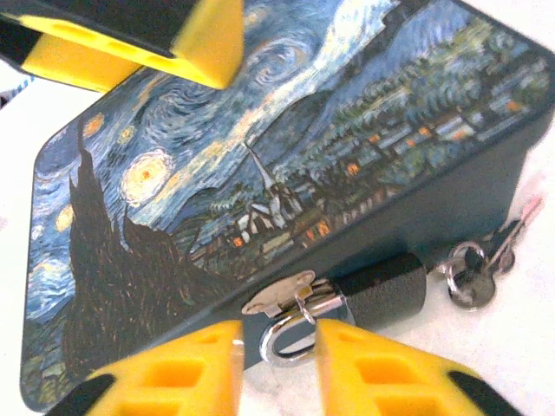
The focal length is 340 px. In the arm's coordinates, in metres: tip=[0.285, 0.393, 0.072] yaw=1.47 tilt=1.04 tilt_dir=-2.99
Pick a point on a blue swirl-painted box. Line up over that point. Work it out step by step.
Blue swirl-painted box: at (286, 164)
Spot straight below the gripper: (288, 341)
Offset right in the image ≈ 0.010 m
Offset up in the image ≈ 0.043 m
Image right, in the arm's axes = (cos(yaw), sin(yaw)) = (cos(1.47), sin(1.47)) = (0.101, 0.995)
Image up, in the arm's axes = (-sin(yaw), cos(yaw)) = (-0.995, 0.101)
Move = offset right × image right + offset up × image up = 0.010 × (0.101, 0.995) + 0.043 × (-0.995, 0.101) = (-0.042, 0.014) m
Goal = tip + move = (0.285, 0.393) + (-0.042, 0.014) = (0.243, 0.407) m
Distance to move = √((-0.042)² + 0.014²) = 0.044 m
Already lined up (within 0.02 m)? 0.044 ≥ 0.02, so no
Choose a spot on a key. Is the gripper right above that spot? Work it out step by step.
Key: at (475, 282)
Spot straight below the gripper: (288, 341)
Offset right in the image ≈ 0.058 m
Offset up in the image ≈ 0.024 m
Image right, in the arm's axes = (cos(yaw), sin(yaw)) = (cos(1.47), sin(1.47)) = (0.101, 0.995)
Image up, in the arm's axes = (-sin(yaw), cos(yaw)) = (-0.995, 0.101)
Move = offset right × image right + offset up × image up = 0.058 × (0.101, 0.995) + 0.024 × (-0.995, 0.101) = (-0.018, 0.060) m
Goal = tip + move = (0.285, 0.393) + (-0.018, 0.060) = (0.267, 0.453) m
Distance to move = √((-0.018)² + 0.060²) = 0.063 m
Lined up (within 0.02 m)? 0.063 ≥ 0.02, so no
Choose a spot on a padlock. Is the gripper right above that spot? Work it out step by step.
Padlock: at (381, 290)
Spot straight below the gripper: (288, 341)
Offset right in the image ≈ 0.028 m
Offset up in the image ≈ 0.013 m
Image right, in the arm's axes = (cos(yaw), sin(yaw)) = (cos(1.47), sin(1.47)) = (0.101, 0.995)
Image up, in the arm's axes = (-sin(yaw), cos(yaw)) = (-0.995, 0.101)
Move = offset right × image right + offset up × image up = 0.028 × (0.101, 0.995) + 0.013 × (-0.995, 0.101) = (-0.010, 0.029) m
Goal = tip + move = (0.285, 0.393) + (-0.010, 0.029) = (0.275, 0.422) m
Distance to move = √((-0.010)² + 0.029²) = 0.031 m
Lined up (within 0.02 m)? 0.031 ≥ 0.02, so no
